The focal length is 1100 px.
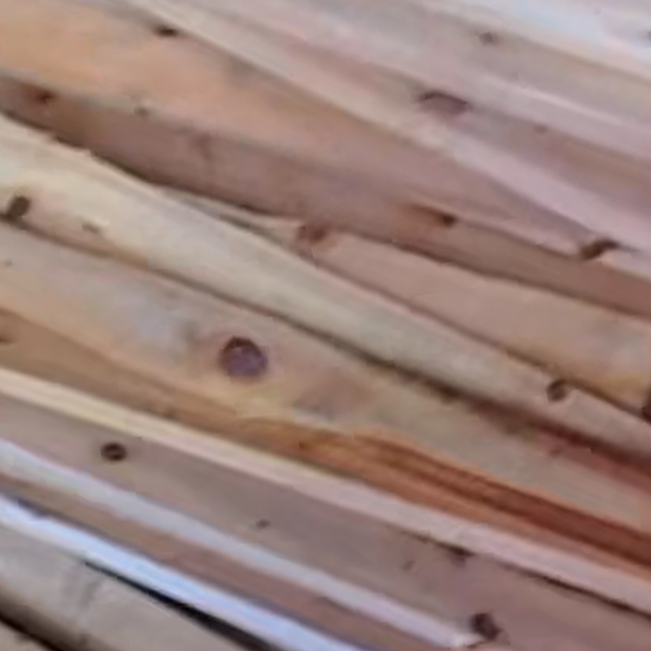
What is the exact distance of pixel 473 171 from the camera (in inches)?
19.06

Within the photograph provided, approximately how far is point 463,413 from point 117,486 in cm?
15.3

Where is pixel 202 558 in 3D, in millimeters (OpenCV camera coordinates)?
(-55, 104, 486)

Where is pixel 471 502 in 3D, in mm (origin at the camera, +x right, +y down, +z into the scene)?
(61, 74, 462)

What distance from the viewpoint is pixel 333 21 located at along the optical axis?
1.639ft

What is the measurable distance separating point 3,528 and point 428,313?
0.222 meters

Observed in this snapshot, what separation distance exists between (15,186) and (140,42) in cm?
9.1

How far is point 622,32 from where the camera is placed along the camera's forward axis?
511 millimetres

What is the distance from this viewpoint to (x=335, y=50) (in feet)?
1.632

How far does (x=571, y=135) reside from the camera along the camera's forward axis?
48.5 cm

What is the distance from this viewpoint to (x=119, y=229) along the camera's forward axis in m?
0.497

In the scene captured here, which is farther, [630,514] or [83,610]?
[83,610]

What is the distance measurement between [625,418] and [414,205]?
0.146 meters

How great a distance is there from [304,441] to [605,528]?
130mm

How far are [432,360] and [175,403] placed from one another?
4.49 inches

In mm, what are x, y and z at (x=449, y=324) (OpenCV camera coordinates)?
(55, 0, 491)

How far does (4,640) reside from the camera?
19.10 inches

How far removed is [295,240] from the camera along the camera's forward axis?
508 millimetres

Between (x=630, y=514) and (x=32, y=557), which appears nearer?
(x=630, y=514)

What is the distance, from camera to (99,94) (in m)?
0.526
